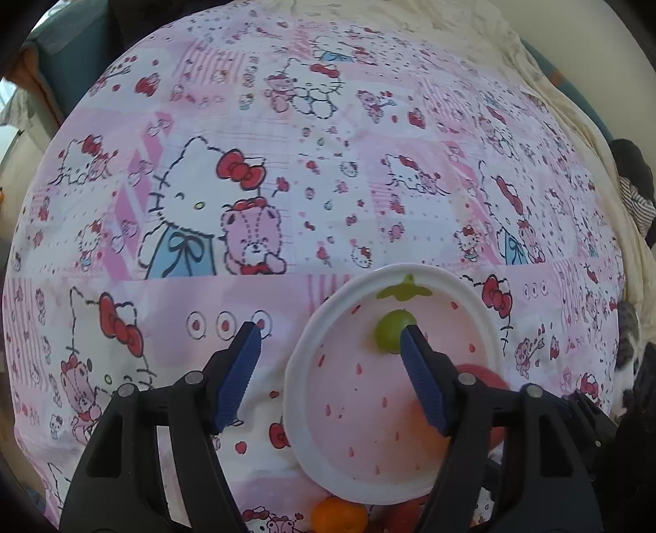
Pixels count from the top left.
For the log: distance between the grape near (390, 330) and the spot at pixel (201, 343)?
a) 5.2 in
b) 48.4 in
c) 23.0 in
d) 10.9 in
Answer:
a) 5.2 in
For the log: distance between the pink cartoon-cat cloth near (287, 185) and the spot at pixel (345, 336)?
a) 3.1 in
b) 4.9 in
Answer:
b) 4.9 in
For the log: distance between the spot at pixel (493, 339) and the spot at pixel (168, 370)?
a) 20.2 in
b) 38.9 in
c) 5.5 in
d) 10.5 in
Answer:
d) 10.5 in
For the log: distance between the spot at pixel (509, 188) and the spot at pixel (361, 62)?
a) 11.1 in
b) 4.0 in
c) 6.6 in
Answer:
a) 11.1 in
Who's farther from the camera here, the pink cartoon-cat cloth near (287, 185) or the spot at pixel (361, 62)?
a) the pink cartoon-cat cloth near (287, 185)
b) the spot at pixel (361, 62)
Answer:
b) the spot at pixel (361, 62)
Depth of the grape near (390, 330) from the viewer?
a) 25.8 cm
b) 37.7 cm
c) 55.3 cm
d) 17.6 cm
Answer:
d) 17.6 cm
